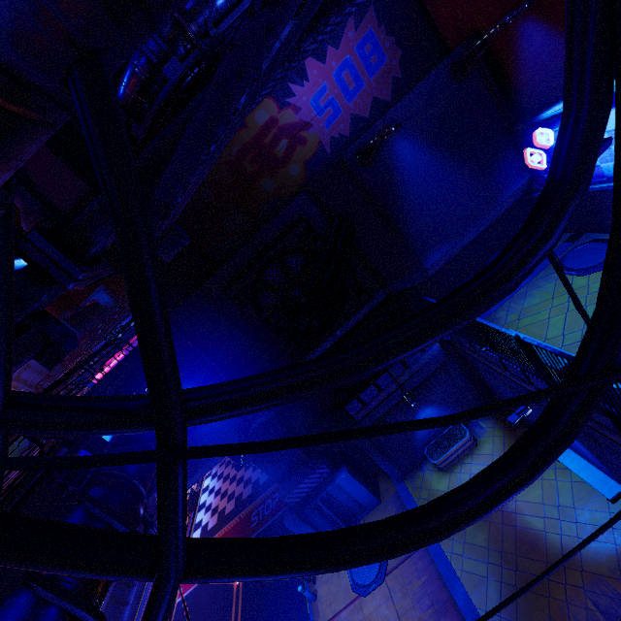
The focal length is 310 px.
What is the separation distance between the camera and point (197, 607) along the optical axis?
1883 cm

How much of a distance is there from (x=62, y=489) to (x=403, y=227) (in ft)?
39.9

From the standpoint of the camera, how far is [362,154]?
10859 millimetres

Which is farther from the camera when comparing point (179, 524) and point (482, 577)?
point (482, 577)

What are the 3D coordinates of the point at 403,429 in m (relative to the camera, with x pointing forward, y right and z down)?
(1.43, 0.43, 0.55)

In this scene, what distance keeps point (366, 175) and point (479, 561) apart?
1435 cm

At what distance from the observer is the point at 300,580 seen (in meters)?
15.5

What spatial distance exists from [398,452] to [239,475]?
1714 centimetres

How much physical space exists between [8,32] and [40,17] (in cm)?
8

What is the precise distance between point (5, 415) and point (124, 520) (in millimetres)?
6919

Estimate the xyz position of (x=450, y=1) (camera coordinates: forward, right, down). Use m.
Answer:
(10.66, 4.82, -10.61)

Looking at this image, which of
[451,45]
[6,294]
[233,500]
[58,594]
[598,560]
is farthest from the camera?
[233,500]

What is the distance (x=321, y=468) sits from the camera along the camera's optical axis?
15.0 m

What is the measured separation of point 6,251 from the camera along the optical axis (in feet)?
4.34

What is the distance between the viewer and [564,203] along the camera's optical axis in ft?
5.40

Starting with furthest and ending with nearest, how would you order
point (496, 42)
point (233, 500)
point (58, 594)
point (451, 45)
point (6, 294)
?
1. point (233, 500)
2. point (451, 45)
3. point (496, 42)
4. point (58, 594)
5. point (6, 294)

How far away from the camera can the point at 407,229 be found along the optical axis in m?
11.9

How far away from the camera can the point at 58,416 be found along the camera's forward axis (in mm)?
1515

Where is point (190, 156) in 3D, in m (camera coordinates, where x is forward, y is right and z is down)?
(1.42, -0.55, -0.70)

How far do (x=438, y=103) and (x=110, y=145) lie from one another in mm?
13124

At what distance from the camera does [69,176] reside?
44.6ft

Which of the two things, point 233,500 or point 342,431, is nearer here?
point 342,431
